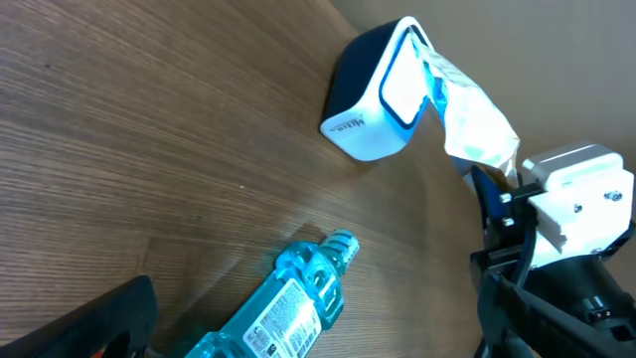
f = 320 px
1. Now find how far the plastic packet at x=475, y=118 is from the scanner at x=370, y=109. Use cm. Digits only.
10.9
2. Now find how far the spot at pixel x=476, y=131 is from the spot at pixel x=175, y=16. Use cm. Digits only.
21.5
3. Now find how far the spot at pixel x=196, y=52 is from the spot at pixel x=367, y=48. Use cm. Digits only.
15.8
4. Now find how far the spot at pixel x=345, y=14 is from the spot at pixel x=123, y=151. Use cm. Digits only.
29.8
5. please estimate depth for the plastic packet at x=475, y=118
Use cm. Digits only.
19.7
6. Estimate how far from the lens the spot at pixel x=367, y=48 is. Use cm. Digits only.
30.7
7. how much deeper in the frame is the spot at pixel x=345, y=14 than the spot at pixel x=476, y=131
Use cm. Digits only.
18.0
